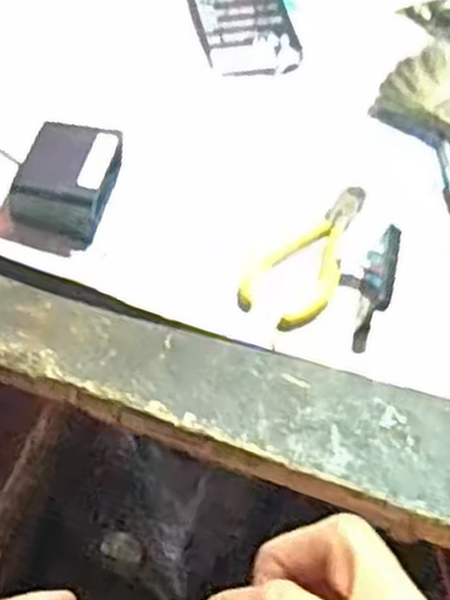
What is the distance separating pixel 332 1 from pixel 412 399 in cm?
28.2

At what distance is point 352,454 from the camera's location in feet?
1.209

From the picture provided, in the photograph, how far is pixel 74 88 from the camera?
48.8cm

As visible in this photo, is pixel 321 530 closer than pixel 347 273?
Yes

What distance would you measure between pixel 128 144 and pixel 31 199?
7.8cm

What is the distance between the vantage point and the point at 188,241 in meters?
0.427

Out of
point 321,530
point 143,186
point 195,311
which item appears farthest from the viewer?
point 143,186

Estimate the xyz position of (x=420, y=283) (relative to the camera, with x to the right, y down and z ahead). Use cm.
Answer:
(8.9, -0.8, 43.2)

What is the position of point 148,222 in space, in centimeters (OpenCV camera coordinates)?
(-3.7, -3.8, 43.1)

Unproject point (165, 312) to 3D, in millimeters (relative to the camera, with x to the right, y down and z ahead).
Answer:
(-27, 5, 396)

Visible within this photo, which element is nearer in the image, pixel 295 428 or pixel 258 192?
pixel 295 428

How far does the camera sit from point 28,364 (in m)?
0.371

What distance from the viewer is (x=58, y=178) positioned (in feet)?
1.325

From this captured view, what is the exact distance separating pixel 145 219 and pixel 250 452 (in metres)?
0.130

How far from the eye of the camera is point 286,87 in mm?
513

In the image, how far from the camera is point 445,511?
0.359 metres

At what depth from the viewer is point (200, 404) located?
371 mm

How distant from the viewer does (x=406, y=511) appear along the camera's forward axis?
1.176ft

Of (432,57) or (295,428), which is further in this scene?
(432,57)

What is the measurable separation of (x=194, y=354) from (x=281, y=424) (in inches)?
1.84

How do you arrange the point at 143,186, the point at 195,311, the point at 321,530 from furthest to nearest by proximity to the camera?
the point at 143,186, the point at 195,311, the point at 321,530

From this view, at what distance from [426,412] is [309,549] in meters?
0.080

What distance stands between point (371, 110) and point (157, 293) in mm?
183
